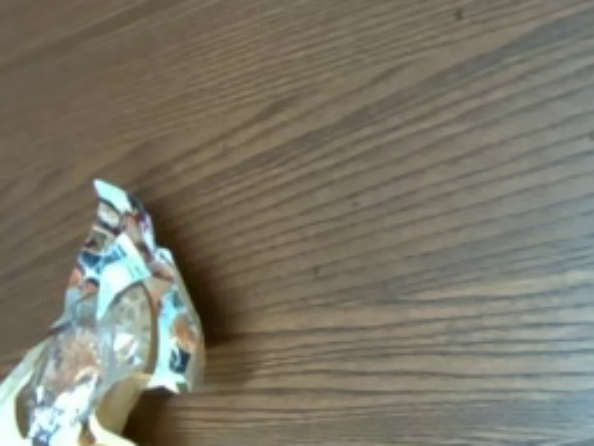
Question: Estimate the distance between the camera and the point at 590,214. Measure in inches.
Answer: The point at 590,214 sits about 12.7 inches away.

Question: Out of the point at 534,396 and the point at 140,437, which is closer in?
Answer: The point at 534,396 sits closer.

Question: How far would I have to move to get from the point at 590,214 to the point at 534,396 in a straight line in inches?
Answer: Estimated: 3.4 inches.

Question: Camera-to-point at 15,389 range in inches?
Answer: Around 18.2 inches.

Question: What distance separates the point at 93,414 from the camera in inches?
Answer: 16.3 inches from the camera.

